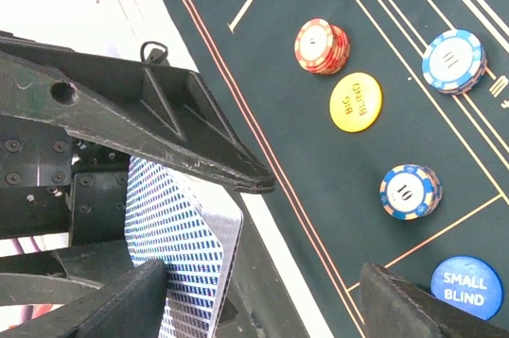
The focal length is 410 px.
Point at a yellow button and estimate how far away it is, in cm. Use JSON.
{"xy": [356, 97], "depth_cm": 34.4}
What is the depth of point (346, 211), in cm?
36.2
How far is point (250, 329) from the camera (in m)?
0.453
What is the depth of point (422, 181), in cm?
29.1
